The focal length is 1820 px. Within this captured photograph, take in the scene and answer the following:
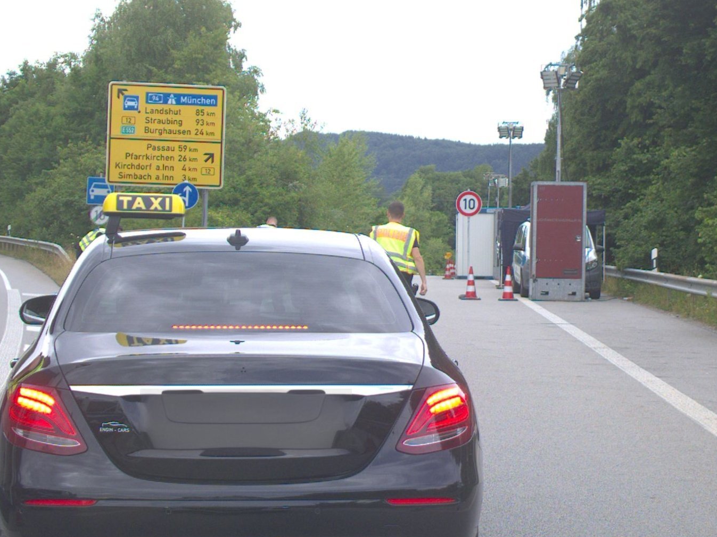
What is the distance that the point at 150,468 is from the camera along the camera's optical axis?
6.02 metres

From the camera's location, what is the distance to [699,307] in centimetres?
3474

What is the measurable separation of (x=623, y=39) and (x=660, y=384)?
45.4 m

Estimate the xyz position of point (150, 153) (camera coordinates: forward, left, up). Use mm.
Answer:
(51679, 5879, 3233)

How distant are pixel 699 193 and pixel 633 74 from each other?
14926mm

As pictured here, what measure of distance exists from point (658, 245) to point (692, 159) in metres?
6.04

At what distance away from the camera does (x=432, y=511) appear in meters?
6.05

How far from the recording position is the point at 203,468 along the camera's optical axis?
6032mm

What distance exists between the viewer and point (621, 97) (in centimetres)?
5987

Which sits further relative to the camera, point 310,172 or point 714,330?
point 310,172

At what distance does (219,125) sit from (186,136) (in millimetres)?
1015

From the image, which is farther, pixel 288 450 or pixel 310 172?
pixel 310 172

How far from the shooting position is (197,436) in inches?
243

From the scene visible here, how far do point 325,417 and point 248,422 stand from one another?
0.26m

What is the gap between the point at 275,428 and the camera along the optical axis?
20.0ft

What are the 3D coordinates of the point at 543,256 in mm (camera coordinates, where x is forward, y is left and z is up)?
(43890, -4465, 296)

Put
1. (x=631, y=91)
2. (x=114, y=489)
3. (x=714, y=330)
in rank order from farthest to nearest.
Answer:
1. (x=631, y=91)
2. (x=714, y=330)
3. (x=114, y=489)

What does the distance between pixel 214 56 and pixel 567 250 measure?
1611 inches

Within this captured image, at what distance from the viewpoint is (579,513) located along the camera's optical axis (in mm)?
9641

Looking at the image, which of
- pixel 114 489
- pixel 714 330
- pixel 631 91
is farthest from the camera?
pixel 631 91

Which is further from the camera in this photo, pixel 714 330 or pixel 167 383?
pixel 714 330

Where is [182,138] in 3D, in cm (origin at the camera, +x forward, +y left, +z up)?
(5182, 500, 367)

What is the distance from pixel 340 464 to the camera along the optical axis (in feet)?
20.1
